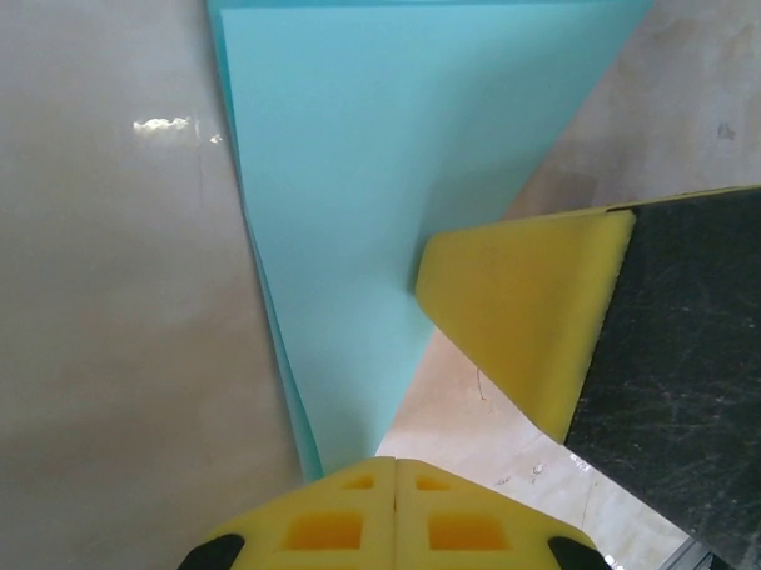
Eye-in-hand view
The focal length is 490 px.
measured fingertip distance to the paper at column 393, row 125 = 6.6 centimeters.
